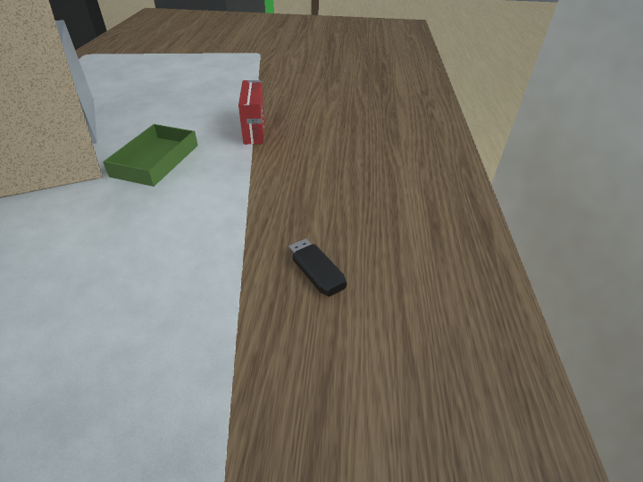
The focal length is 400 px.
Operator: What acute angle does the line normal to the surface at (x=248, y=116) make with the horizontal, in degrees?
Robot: 0
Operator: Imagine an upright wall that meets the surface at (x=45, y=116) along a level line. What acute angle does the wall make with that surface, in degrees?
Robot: 38
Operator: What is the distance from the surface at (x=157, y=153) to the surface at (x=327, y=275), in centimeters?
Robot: 21.3
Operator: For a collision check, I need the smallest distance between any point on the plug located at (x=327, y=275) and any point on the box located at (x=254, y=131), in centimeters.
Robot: 14.4
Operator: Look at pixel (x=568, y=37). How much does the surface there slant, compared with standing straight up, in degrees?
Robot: 0
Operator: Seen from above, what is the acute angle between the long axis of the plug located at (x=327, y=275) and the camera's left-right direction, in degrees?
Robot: 57
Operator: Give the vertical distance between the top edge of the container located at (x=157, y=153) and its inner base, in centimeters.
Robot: 1.3
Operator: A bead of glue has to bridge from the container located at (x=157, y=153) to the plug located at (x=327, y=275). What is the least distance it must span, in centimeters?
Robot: 13.5
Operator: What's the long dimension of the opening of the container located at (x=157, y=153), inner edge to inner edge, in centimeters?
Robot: 6.7
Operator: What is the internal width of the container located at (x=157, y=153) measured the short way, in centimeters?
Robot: 4.0
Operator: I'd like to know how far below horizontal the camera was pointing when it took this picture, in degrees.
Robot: 43
